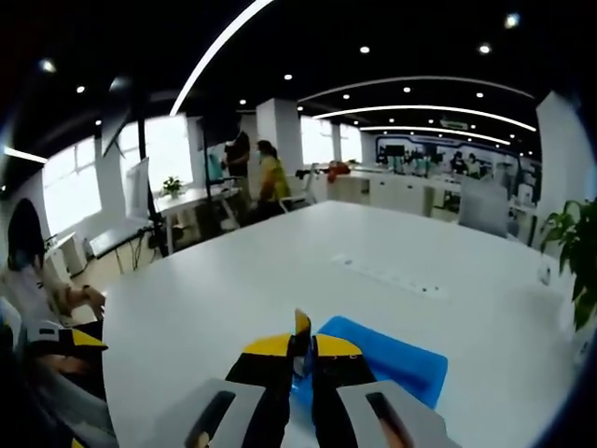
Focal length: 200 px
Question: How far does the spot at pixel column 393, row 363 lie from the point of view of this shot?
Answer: approx. 19.9 cm

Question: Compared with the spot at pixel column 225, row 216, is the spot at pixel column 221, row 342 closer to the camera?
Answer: yes

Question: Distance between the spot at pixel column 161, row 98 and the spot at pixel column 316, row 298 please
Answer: approx. 455.2 cm

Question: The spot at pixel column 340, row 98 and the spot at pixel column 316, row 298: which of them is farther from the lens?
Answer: the spot at pixel column 340, row 98

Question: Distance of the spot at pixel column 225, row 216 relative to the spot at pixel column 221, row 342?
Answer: approx. 223.2 cm

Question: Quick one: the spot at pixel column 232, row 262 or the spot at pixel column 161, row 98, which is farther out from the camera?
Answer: the spot at pixel column 161, row 98

